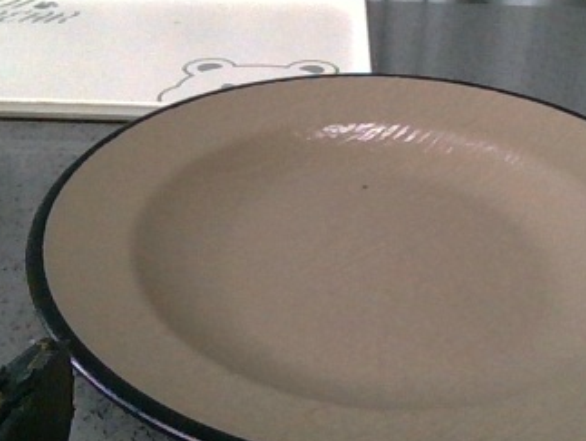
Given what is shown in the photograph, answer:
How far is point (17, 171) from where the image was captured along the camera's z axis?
360mm

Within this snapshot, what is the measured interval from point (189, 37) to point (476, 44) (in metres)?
0.218

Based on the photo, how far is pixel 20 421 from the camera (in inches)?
3.31

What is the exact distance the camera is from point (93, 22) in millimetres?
571

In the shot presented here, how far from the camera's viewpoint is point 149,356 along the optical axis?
187mm

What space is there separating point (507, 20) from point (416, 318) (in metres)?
0.428

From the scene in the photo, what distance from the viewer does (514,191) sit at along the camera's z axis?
28.9 centimetres

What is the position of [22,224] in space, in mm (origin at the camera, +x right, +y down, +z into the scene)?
(-120, 2, 320)

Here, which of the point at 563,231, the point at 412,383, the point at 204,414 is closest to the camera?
the point at 204,414

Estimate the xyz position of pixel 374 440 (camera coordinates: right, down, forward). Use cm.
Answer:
(1.8, 5.0, 16.4)

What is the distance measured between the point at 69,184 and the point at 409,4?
1.508 feet

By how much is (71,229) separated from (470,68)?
35.1 centimetres

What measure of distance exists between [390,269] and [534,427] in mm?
102

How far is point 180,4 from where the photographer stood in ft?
2.014

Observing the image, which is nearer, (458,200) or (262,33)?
(458,200)

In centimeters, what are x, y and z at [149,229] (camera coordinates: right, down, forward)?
(-5.0, 0.3, 25.2)

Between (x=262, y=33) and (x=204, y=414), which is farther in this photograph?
(x=262, y=33)

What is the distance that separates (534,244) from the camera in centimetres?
26.8

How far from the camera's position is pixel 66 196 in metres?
0.244

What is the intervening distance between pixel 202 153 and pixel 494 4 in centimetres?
44.4

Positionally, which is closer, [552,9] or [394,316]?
[394,316]

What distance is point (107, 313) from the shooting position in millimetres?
200

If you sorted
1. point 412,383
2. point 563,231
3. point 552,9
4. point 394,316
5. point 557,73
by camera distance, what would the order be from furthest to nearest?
point 552,9 > point 557,73 > point 563,231 > point 394,316 > point 412,383
